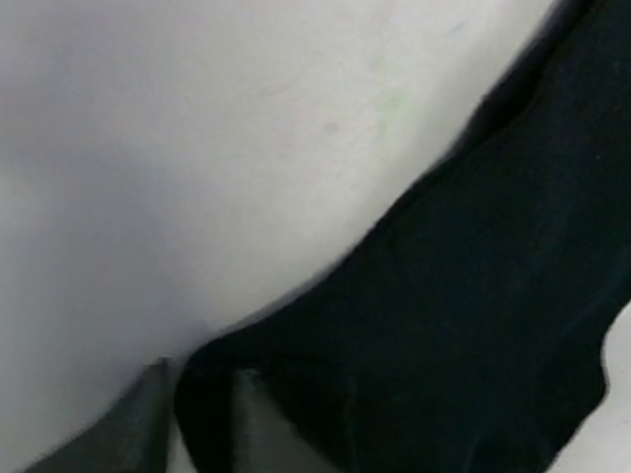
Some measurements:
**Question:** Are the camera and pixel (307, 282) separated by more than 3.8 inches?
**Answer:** Yes

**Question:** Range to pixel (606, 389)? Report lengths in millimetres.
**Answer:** 231 millimetres

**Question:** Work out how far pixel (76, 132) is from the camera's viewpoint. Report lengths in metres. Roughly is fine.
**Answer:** 0.12 metres

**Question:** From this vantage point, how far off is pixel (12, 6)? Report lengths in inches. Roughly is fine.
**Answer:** 4 inches

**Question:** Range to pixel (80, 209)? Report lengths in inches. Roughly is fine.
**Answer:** 5 inches

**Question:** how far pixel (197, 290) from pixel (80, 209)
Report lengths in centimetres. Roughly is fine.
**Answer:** 3 centimetres

